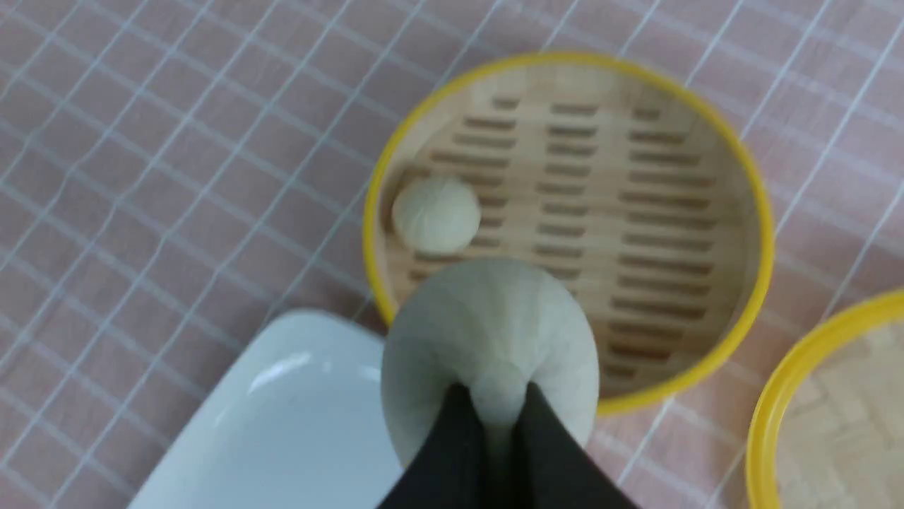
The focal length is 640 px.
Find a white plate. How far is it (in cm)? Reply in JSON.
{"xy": [280, 446], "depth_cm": 40.6}
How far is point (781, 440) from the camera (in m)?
0.360
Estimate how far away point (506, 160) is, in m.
0.407
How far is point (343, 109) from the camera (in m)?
0.458
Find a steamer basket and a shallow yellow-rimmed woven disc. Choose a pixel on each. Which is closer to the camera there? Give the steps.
Steamer basket: at (607, 168), depth: about 39.6 cm
Shallow yellow-rimmed woven disc: at (827, 428), depth: about 35.5 cm
Depths: 35.5 < 39.6
Answer: shallow yellow-rimmed woven disc
